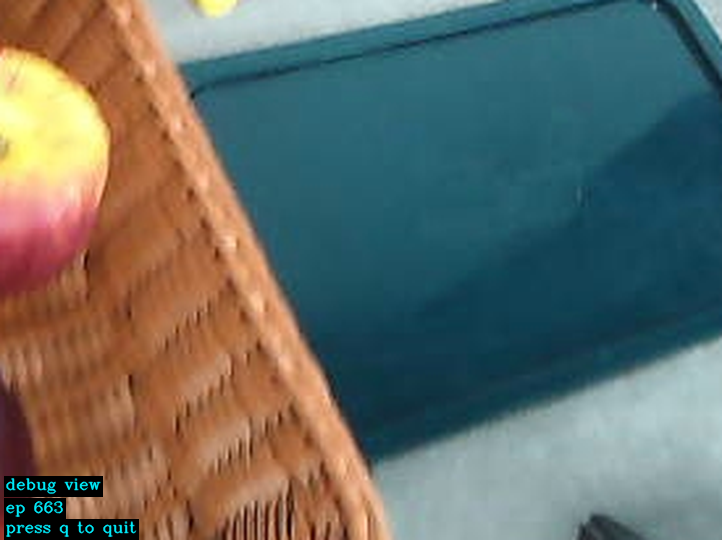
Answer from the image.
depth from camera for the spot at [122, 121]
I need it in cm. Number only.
37.5
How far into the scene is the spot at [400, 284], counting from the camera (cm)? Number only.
44.3
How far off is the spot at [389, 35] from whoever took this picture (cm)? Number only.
49.4
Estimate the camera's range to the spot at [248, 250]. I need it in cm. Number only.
35.3
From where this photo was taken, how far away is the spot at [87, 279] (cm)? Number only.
38.7
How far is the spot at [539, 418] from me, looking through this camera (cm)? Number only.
44.5
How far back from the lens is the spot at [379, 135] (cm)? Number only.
47.0
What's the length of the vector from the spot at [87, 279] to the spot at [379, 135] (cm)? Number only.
14.0
